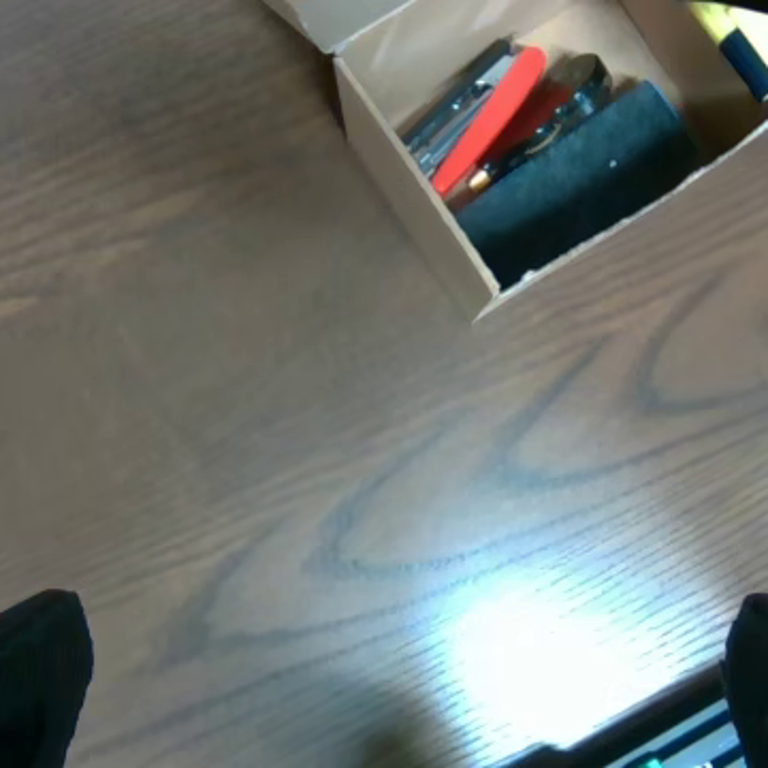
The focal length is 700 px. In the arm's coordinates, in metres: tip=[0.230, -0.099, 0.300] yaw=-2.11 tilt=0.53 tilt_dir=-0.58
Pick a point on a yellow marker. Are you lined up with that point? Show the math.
Yellow marker: pixel (749, 35)
Going straight down, the gripper lands at: (386, 482)
Offset right in the picture ≈ 0.166 m
Offset up in the picture ≈ 0.212 m
Picture right, in the arm's axes = (cos(yaw), sin(yaw)) = (cos(-2.11), sin(-2.11)) = (-0.513, -0.858)
Picture up, in the arm's axes = (-sin(yaw), cos(yaw)) = (0.858, -0.513)
Move = offset right × picture right + offset up × picture up = 0.166 × (-0.513, -0.858) + 0.212 × (0.858, -0.513) = (0.097, -0.251) m
Goal = tip + move = (0.230, -0.099) + (0.097, -0.251) = (0.327, -0.350) m
Length of the move = √(0.097² + (-0.251)²) = 0.269 m
Lined up (within 0.02 m)? 0.269 ≥ 0.02, so no
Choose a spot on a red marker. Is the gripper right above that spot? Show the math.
Red marker: pixel (517, 84)
Going straight down, the gripper lands at: (386, 482)
Offset right in the picture ≈ 0.072 m
Offset up in the picture ≈ 0.227 m
Picture right, in the arm's axes = (cos(yaw), sin(yaw)) = (cos(-2.11), sin(-2.11)) = (-0.513, -0.858)
Picture up, in the arm's axes = (-sin(yaw), cos(yaw)) = (0.858, -0.513)
Move = offset right × picture right + offset up × picture up = 0.072 × (-0.513, -0.858) + 0.227 × (0.858, -0.513) = (0.158, -0.178) m
Goal = tip + move = (0.230, -0.099) + (0.158, -0.178) = (0.388, -0.277) m
Length of the move = √(0.158² + (-0.178)²) = 0.238 m
Lined up (within 0.02 m)? 0.238 ≥ 0.02, so no
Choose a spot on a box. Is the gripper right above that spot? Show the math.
Box: pixel (404, 43)
Going straight down, the gripper lands at: (386, 482)
Offset right in the picture ≈ 0.007 m
Offset up in the picture ≈ 0.222 m
Picture right, in the arm's axes = (cos(yaw), sin(yaw)) = (cos(-2.11), sin(-2.11)) = (-0.513, -0.858)
Picture up, in the arm's axes = (-sin(yaw), cos(yaw)) = (0.858, -0.513)
Move = offset right × picture right + offset up × picture up = 0.007 × (-0.513, -0.858) + 0.222 × (0.858, -0.513) = (0.187, -0.120) m
Goal = tip + move = (0.230, -0.099) + (0.187, -0.120) = (0.417, -0.219) m
Length of the move = √(0.187² + (-0.120)²) = 0.222 m
Lined up (within 0.02 m)? 0.222 ≥ 0.02, so no
